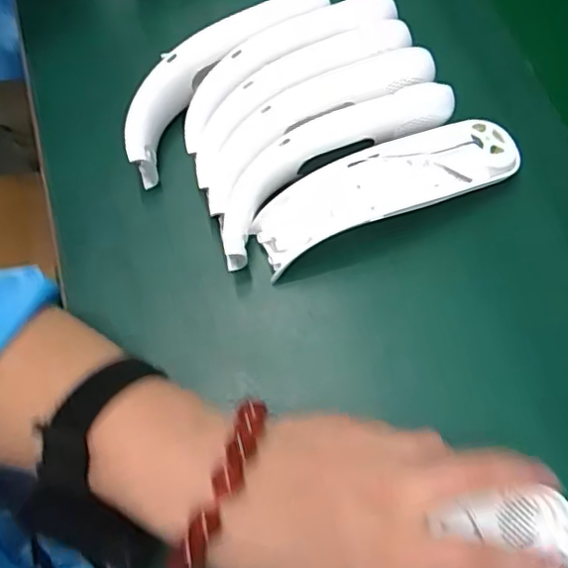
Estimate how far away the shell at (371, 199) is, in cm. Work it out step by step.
Edge pixels: (257, 242), (506, 133)
Physical span ~ 19.1 cm
Span in the image = sqrt((506 - 257)**2 + (242 - 133)**2) = 272 px
Focal length ~ 600 px
Distance from the camera = focal length * physical span / span in the image = 600 * 19.1 / 272 = 42.1 cm
